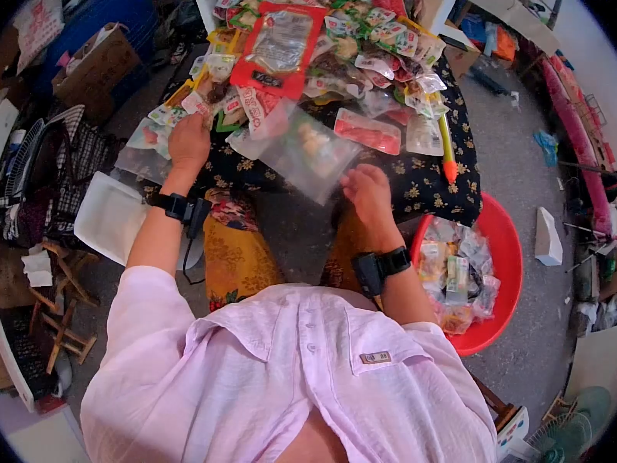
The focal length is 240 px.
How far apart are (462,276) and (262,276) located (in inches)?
31.85

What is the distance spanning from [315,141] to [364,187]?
0.129 m

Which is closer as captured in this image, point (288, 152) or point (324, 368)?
point (324, 368)

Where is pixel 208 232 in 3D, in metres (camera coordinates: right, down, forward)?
(-0.197, 0.001, 0.438)

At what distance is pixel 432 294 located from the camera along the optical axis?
79.8cm

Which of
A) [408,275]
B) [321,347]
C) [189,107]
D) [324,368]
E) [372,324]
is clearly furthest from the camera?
[189,107]

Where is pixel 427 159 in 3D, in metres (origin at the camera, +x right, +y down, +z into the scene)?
(0.252, -0.151, 0.437)

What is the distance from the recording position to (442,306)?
2.546 feet

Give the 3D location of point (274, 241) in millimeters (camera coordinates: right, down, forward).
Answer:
(-127, 36, 875)

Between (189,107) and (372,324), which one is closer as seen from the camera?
(372,324)

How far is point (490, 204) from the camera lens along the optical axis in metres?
0.792

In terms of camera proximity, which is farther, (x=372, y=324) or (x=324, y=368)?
(x=372, y=324)

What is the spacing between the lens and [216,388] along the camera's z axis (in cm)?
16.3

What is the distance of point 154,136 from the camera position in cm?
41.2

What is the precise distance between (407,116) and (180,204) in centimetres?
48.8

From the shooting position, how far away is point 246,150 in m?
0.420

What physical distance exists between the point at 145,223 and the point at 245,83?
1.045ft

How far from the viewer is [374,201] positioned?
0.365 m

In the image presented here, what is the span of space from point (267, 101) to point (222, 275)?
351 millimetres

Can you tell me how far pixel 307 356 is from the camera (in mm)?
219

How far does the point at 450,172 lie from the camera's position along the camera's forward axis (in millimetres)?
427

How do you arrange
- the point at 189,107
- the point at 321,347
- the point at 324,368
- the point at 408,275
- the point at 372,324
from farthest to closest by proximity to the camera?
the point at 189,107 → the point at 408,275 → the point at 372,324 → the point at 321,347 → the point at 324,368

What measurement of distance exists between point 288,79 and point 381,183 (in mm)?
281
